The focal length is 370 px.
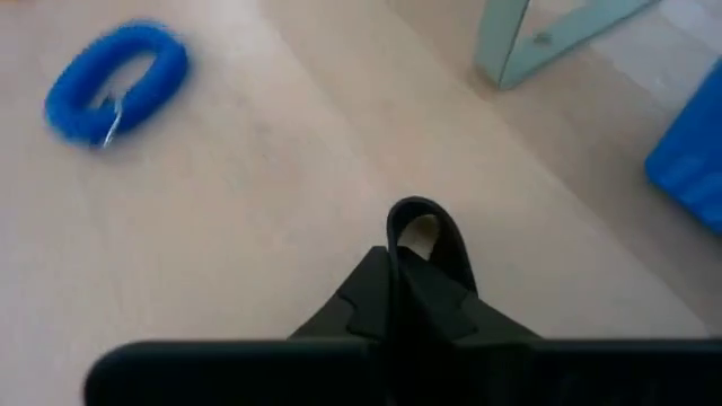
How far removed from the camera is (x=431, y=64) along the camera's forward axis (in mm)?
143

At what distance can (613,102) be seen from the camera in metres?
0.129

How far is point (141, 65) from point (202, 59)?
0.088ft

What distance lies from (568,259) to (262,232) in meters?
0.096

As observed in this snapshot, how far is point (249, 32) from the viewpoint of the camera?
15.9 cm

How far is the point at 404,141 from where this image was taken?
0.131 meters

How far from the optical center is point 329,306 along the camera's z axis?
0.068 m

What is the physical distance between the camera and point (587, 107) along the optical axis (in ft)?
0.425

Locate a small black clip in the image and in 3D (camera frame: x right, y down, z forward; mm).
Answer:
[426, 235], at (22, 11, 119)

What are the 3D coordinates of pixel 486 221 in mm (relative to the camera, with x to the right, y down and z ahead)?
(41, 6, 117)

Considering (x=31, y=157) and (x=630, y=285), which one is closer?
(x=630, y=285)

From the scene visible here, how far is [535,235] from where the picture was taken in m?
0.114

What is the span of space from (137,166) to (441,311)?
0.126 m

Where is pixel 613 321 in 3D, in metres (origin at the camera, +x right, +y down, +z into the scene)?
(0.071, 0.034, 0.102)

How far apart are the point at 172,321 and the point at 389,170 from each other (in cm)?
8.5

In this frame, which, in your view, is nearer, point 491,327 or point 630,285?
point 491,327

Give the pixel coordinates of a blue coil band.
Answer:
(114, 82)

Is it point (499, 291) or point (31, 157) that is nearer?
point (499, 291)

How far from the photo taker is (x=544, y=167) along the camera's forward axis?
122 millimetres
